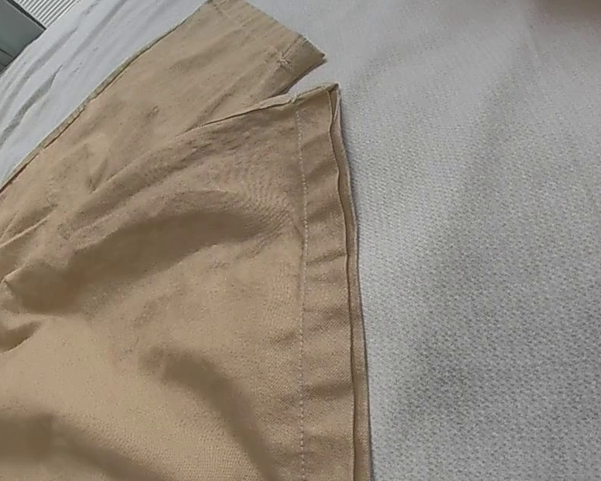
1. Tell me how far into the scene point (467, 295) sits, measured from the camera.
Approximately 13.8cm.
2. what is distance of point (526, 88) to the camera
Approximately 17.2cm.
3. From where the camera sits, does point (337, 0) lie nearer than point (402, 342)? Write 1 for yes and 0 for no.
0
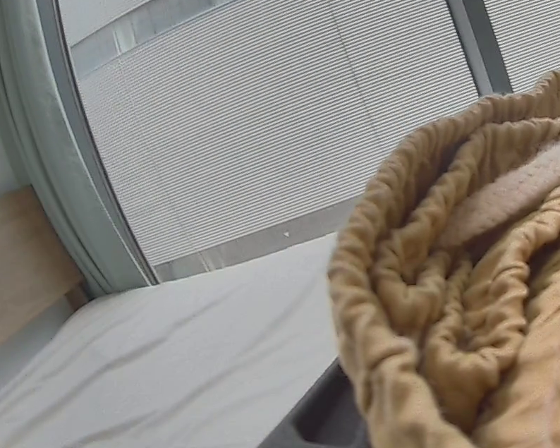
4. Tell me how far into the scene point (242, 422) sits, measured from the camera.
Approximately 55.6cm.
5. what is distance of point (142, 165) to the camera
Approximately 137.7cm.
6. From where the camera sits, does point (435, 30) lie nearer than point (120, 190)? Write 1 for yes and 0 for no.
1
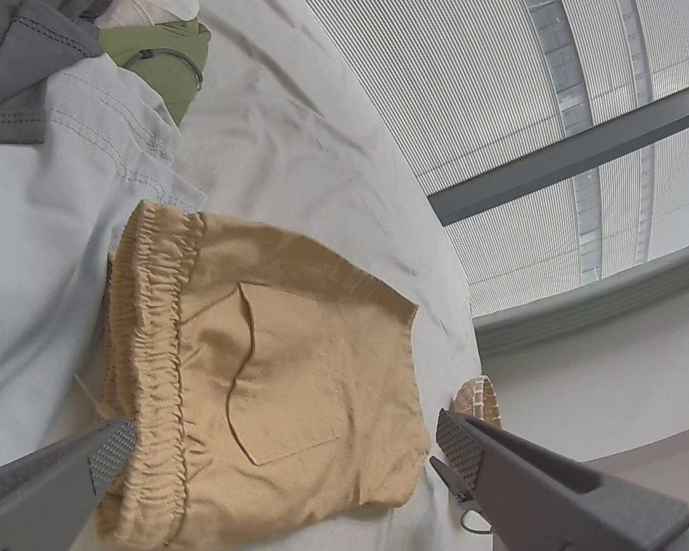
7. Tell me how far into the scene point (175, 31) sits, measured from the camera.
Approximately 20.4cm.
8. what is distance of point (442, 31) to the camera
Approximately 96.9cm.
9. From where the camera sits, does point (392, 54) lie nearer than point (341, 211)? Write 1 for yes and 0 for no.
0
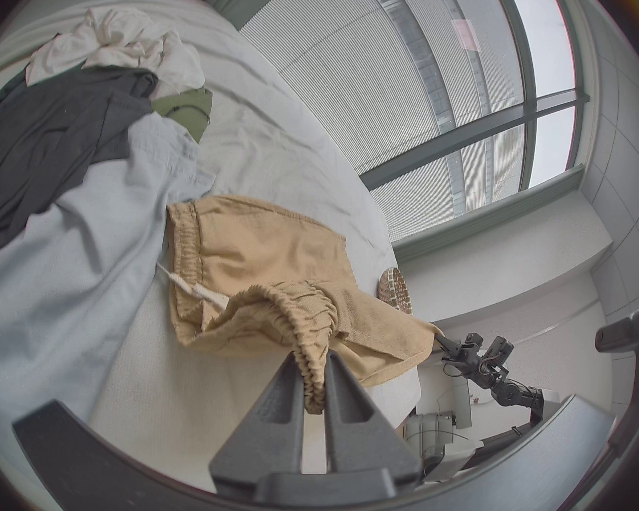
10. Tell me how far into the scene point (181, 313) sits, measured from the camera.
Approximately 14.6cm.
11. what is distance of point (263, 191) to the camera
Approximately 33.4cm.
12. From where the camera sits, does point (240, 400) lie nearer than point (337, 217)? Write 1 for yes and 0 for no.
1
